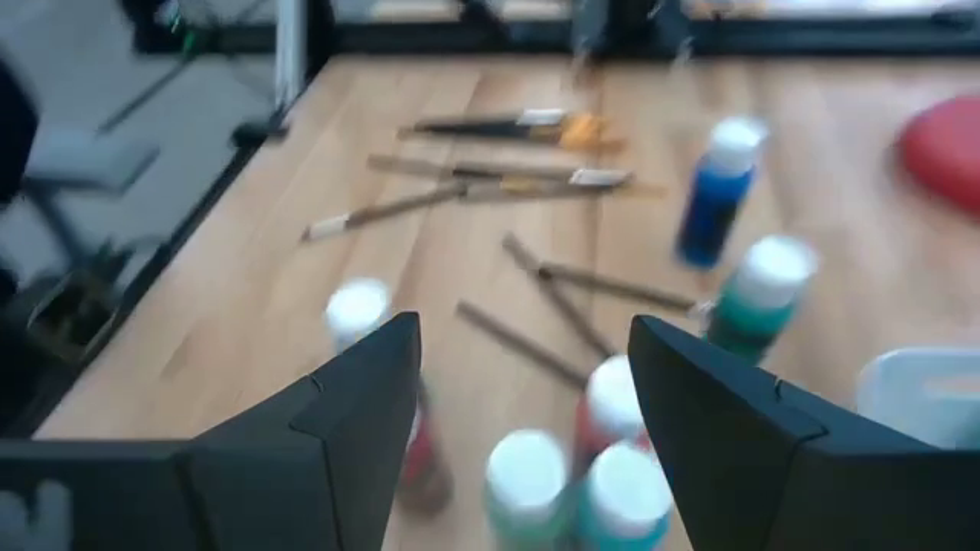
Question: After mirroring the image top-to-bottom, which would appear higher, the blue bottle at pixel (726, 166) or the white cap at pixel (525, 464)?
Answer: The white cap.

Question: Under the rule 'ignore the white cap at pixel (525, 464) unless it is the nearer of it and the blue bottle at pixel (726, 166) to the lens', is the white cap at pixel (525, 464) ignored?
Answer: No.

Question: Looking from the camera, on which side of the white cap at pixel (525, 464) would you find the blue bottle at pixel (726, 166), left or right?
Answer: Right.

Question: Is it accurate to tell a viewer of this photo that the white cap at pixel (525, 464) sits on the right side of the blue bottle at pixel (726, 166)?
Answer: No.

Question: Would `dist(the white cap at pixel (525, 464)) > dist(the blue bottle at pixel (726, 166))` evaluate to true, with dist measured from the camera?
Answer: No.

